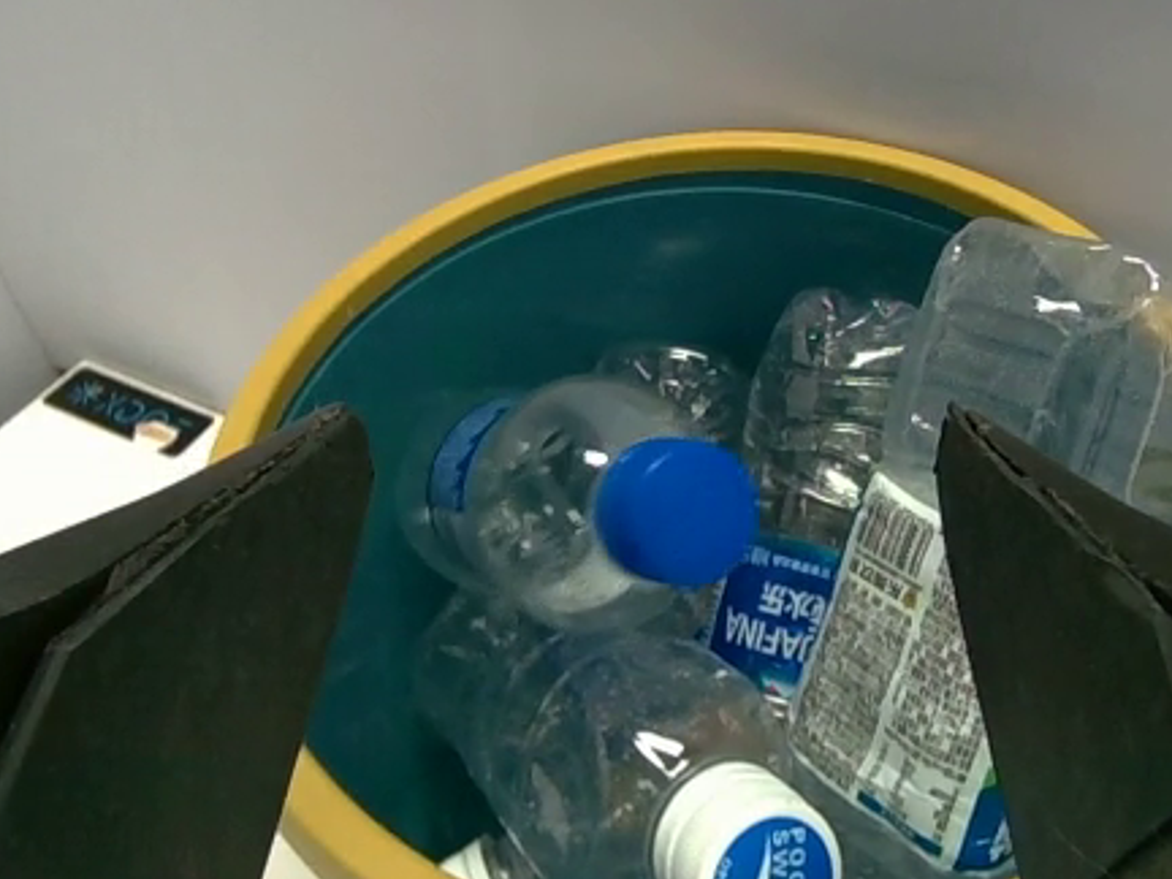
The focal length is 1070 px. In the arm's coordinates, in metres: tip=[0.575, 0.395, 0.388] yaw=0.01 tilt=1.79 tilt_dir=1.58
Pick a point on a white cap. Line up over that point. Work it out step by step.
White cap: at (736, 855)
Spot straight below the gripper: (668, 775)
Gap right in the image ≈ 0.013 m
Gap up in the image ≈ -0.021 m
Image right, in the arm's axes = (cos(yaw), sin(yaw)) = (cos(0.01), sin(0.01)) = (1.000, 0.010)
Image up, in the arm's axes = (-sin(yaw), cos(yaw)) = (-0.010, 1.000)
Move = gap right × image right + gap up × image up = 0.013 × (1.000, 0.010) + (-0.021) × (-0.010, 1.000) = (0.013, -0.021) m
Goal = tip + move = (0.575, 0.395) + (0.013, -0.021) = (0.588, 0.374) m
Length of the move = √(0.013² + (-0.021)²) = 0.025 m
Lined up already (within 0.02 m)? 0.025 ≥ 0.02, so no
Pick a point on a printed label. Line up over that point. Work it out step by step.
Printed label: at (888, 671)
Spot straight below the gripper: (668, 775)
Gap right in the image ≈ 0.048 m
Gap up in the image ≈ 0.032 m
Image right, in the arm's axes = (cos(yaw), sin(yaw)) = (cos(0.01), sin(0.01)) = (1.000, 0.010)
Image up, in the arm's axes = (-sin(yaw), cos(yaw)) = (-0.010, 1.000)
Move = gap right × image right + gap up × image up = 0.048 × (1.000, 0.010) + 0.032 × (-0.010, 1.000) = (0.048, 0.032) m
Goal = tip + move = (0.575, 0.395) + (0.048, 0.032) = (0.623, 0.427) m
Length of the move = √(0.048² + 0.032²) = 0.058 m
Lined up already (within 0.02 m)? 0.058 ≥ 0.02, so no
